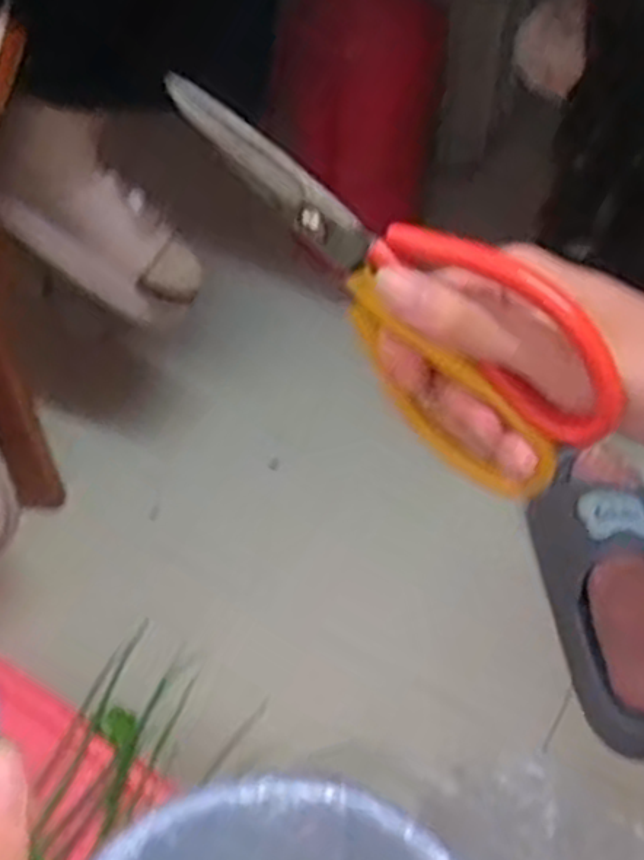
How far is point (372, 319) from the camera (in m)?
0.36
